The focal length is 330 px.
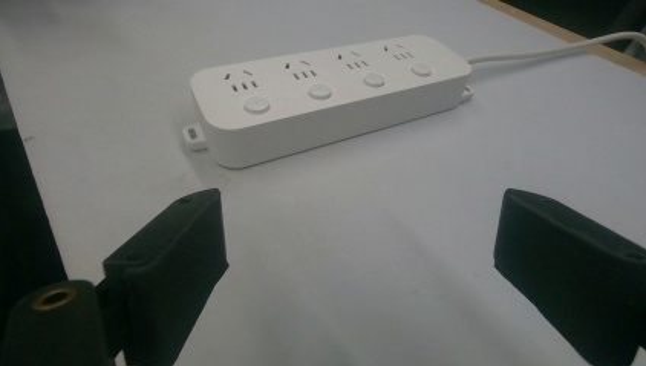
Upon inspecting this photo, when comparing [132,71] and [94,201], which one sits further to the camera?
[132,71]

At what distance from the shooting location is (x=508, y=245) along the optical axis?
89 millimetres

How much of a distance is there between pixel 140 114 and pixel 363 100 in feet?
0.506

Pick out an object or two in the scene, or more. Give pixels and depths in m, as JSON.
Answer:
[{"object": "power strip", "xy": [328, 92], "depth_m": 0.210}]

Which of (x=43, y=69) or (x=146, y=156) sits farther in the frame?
(x=43, y=69)

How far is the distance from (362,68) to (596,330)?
206 mm

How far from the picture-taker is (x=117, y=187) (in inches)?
7.37

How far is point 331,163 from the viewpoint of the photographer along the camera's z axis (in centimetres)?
21.7

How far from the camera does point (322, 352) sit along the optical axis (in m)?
0.141

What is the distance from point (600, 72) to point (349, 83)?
289 millimetres

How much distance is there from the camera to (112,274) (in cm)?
6.0

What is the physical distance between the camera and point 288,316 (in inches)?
5.90

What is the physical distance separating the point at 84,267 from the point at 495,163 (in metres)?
0.251

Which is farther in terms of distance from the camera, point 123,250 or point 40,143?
point 40,143

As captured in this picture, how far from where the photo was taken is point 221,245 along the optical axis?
89mm

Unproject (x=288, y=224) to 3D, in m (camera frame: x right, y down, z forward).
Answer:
(-0.019, 0.023, 0.182)

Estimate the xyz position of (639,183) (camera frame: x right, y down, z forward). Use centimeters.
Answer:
(22.2, 0.0, 23.3)

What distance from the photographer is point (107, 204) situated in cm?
17.9
